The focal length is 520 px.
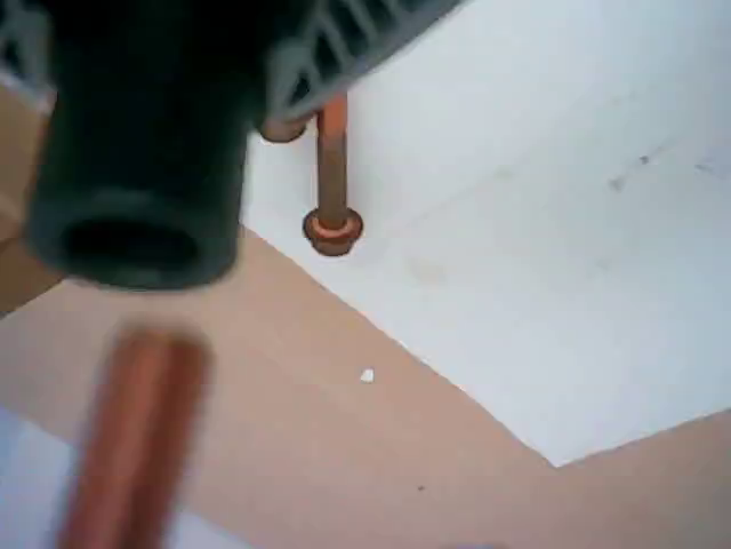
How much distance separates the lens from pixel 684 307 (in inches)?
12.64

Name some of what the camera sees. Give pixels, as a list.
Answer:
- black sleeve (137, 149)
- copper shaft (137, 445)
